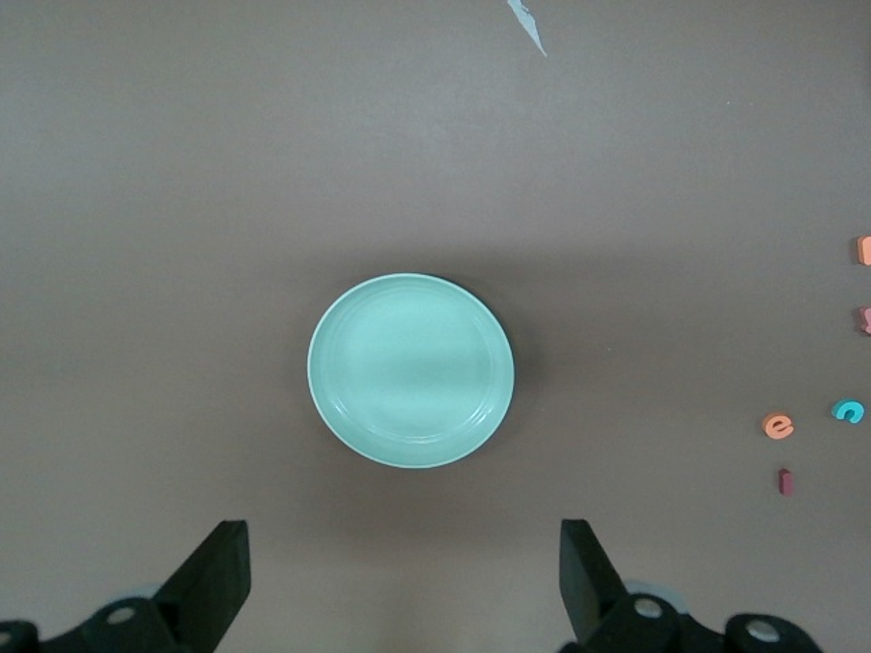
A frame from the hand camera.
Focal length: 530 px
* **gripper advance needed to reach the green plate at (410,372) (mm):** 357
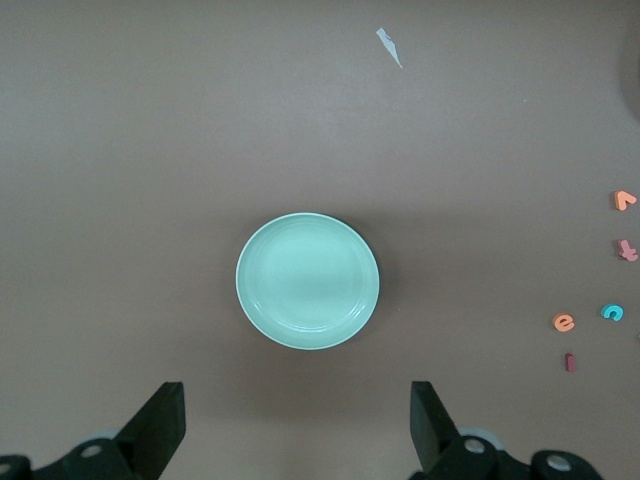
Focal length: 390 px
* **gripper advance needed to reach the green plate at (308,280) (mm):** 384
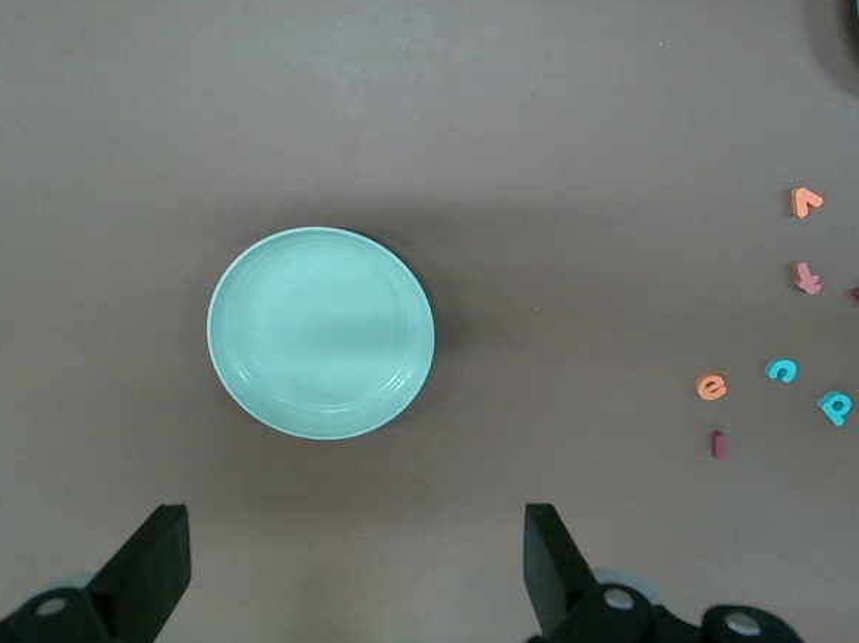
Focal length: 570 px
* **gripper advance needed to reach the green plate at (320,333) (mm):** 349
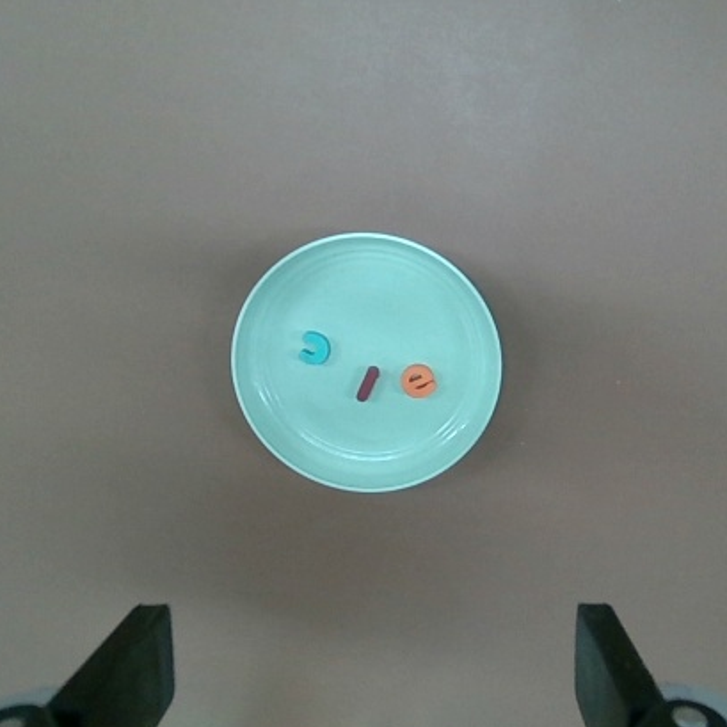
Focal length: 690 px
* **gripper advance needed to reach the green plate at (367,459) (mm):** 370
